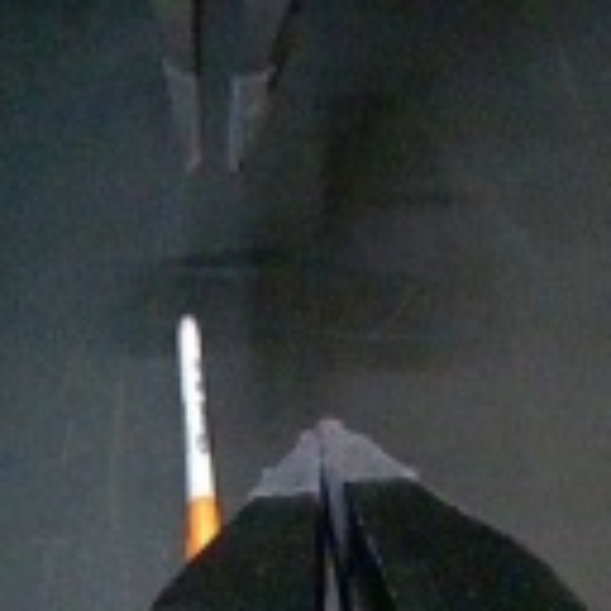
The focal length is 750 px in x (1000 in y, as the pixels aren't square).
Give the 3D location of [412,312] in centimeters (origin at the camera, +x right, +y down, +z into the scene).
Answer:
(6.1, 0.3, 42.5)

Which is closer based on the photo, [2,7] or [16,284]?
[16,284]

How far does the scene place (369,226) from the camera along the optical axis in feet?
1.510

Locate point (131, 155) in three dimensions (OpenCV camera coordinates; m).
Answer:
(-0.111, -0.072, 0.479)

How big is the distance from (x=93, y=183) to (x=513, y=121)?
28.2cm

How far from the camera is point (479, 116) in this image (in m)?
0.520

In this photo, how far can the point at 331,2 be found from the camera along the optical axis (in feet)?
1.917

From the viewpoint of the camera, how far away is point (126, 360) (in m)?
0.395

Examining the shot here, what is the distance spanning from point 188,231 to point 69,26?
18.7 cm

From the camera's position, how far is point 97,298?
41.6 cm

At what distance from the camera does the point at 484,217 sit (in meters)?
0.469

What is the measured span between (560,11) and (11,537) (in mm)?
487

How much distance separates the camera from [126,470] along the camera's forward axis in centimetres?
36.1

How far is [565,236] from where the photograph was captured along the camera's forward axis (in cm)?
46.2

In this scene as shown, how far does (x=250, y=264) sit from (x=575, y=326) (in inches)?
7.39

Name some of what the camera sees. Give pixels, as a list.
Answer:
- pen (198, 427)

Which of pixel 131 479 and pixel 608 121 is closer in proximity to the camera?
pixel 131 479
